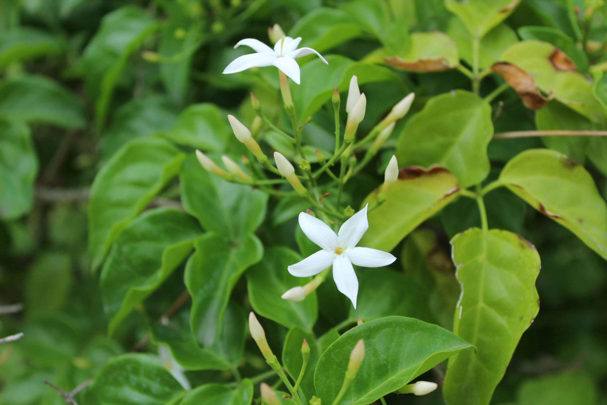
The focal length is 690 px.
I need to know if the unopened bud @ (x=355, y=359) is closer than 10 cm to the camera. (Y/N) N
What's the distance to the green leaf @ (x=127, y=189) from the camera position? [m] ~0.303 m
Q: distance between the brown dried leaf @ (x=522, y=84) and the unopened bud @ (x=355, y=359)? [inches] ~5.0 in
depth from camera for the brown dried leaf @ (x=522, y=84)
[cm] ~26.2 cm
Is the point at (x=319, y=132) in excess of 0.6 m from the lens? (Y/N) N
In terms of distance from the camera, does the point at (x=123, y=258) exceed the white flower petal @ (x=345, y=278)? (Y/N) Y
